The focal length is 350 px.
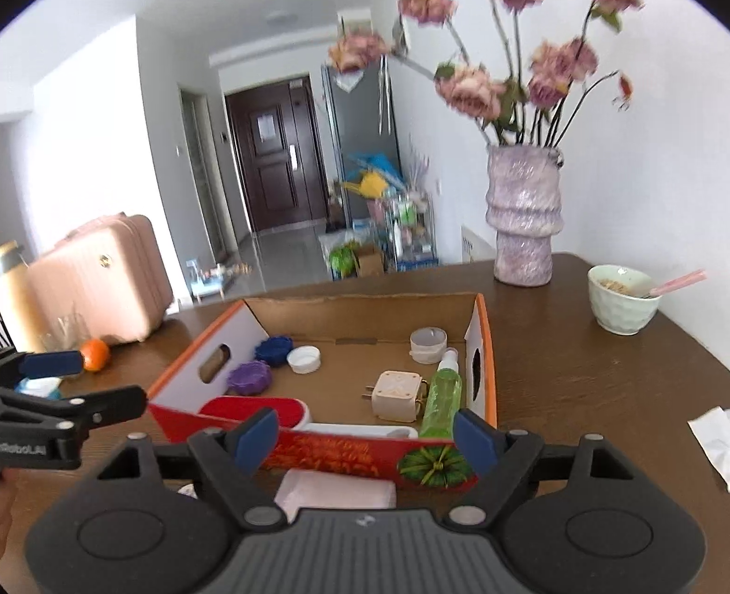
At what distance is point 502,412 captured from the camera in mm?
319

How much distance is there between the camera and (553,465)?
0.247ft

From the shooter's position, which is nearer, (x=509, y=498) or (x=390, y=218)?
(x=509, y=498)

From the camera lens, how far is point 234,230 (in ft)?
13.723

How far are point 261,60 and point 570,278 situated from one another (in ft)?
16.017

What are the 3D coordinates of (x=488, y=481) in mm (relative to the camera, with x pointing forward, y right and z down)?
(64, 27, 39)

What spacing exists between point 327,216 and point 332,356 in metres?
4.559

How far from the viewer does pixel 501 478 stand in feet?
0.212

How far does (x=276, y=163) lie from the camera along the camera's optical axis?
4.460 meters

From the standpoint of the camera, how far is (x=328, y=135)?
435.5cm

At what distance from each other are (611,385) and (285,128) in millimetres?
4828

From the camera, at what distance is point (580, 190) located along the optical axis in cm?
63.3

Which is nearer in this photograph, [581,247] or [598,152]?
[598,152]

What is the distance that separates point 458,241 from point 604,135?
1178 millimetres

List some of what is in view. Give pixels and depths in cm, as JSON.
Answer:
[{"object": "pale block", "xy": [336, 490], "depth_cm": 22.2}, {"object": "box", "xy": [485, 349], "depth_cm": 30.4}]

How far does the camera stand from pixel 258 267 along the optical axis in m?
3.501

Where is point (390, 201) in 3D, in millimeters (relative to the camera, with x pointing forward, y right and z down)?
(2099, 157, -589)

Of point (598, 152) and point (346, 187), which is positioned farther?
point (346, 187)
